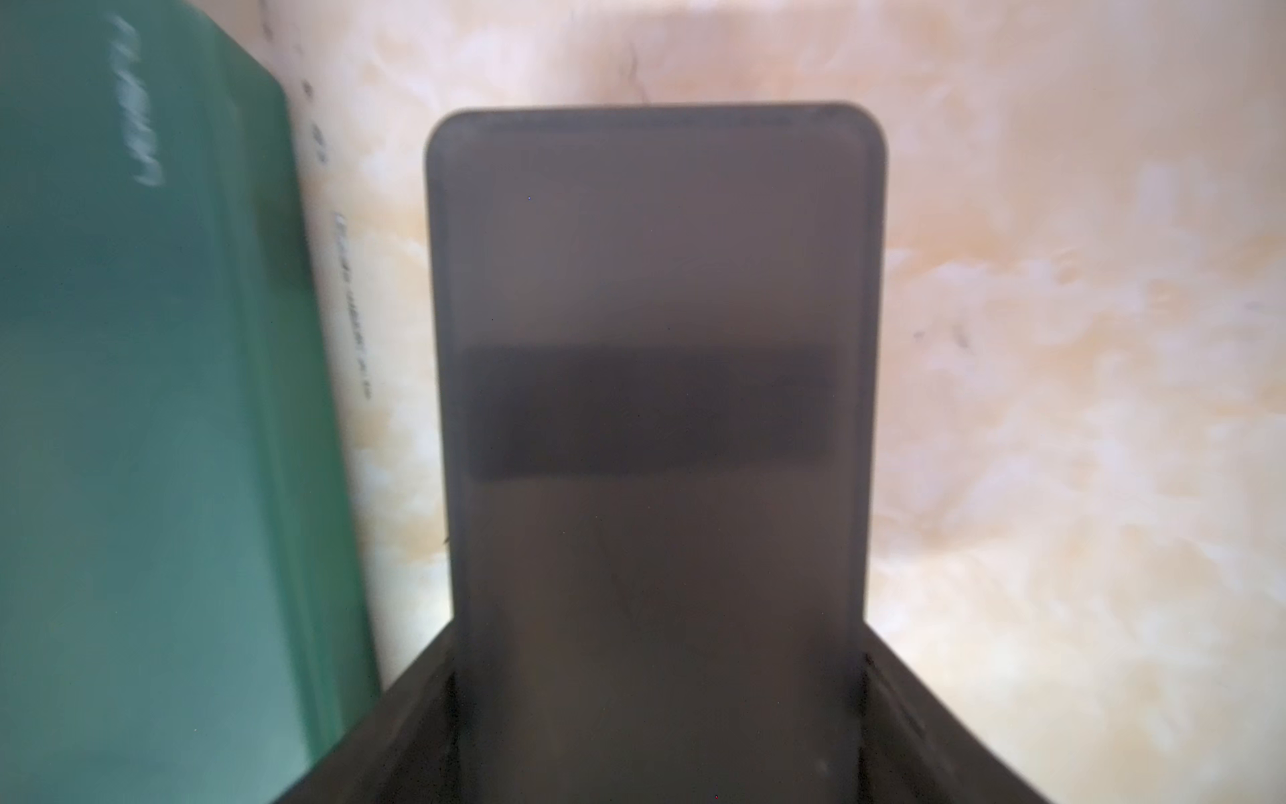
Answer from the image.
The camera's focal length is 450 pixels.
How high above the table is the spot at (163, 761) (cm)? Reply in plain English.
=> Its height is 2.3 cm.
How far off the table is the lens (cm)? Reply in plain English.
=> The camera is at 11.6 cm.
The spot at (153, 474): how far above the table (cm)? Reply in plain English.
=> It's 2.4 cm up.
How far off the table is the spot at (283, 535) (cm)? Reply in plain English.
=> Its height is 2.3 cm.
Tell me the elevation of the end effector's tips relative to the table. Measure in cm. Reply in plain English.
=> I'd estimate 2.6 cm.
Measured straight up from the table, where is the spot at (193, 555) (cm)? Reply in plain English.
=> Its height is 2.4 cm.
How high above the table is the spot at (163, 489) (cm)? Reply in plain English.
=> It's 2.4 cm up.
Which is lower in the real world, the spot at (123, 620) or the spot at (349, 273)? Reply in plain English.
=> It's the spot at (349, 273).
